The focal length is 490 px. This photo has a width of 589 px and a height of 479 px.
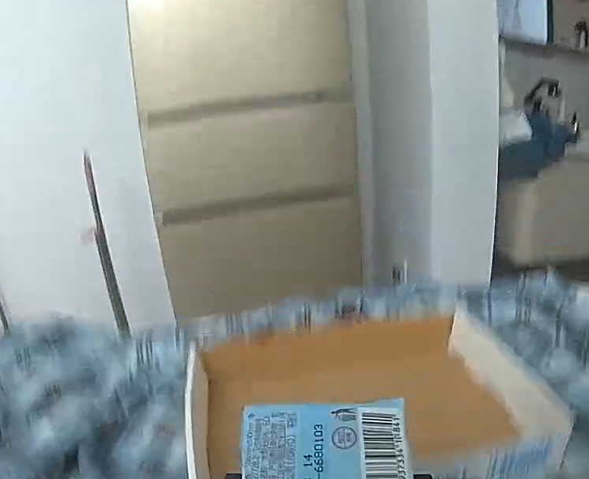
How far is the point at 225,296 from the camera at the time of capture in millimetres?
1251

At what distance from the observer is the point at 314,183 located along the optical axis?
4.030 feet

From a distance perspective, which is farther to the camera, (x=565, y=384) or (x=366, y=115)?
(x=366, y=115)

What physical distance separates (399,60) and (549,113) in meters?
0.80

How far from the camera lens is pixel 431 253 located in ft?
4.79

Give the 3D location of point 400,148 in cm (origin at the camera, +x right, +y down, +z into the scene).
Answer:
(33.8, -30.8, 156.0)

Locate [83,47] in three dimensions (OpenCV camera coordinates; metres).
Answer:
(-0.694, -0.676, 1.435)

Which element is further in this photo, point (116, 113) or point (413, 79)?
point (116, 113)

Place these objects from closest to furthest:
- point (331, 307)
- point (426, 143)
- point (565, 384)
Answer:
point (565, 384)
point (331, 307)
point (426, 143)

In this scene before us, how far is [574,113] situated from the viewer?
1891 millimetres

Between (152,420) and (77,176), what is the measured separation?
1387 mm

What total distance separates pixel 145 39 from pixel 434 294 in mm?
911

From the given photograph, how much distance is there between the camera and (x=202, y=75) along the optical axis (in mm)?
1098

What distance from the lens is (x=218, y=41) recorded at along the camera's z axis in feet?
3.55

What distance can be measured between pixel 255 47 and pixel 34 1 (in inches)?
35.41

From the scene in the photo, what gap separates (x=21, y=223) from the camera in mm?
1528

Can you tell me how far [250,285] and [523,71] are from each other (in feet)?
4.75

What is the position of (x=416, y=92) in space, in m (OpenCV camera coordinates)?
(0.352, -0.459, 1.400)

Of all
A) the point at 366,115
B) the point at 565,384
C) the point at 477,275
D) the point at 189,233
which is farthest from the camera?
the point at 366,115

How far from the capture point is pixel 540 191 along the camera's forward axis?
1.45 meters

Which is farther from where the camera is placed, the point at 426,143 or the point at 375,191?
the point at 375,191

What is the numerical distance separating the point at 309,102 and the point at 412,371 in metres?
0.90

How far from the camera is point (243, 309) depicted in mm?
1273
